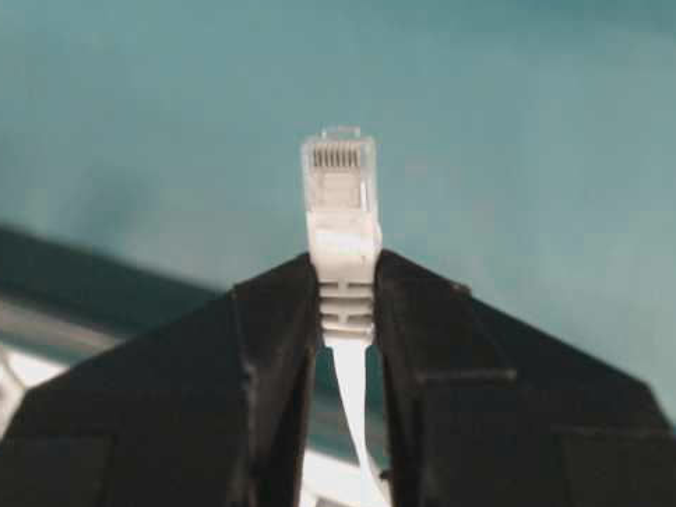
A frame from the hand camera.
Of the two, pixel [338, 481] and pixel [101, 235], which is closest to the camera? pixel [338, 481]
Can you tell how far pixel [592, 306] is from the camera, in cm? approx. 22.1 centimetres
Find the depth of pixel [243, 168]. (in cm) approx. 24.2 centimetres
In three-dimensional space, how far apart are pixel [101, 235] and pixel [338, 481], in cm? approx. 9.9 centimetres
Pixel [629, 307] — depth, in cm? approx. 21.8 centimetres
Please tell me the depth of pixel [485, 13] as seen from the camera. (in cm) approx. 21.0 centimetres
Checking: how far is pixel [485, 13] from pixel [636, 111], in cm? approx. 4.1 centimetres
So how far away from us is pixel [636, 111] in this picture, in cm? approx. 20.5 centimetres
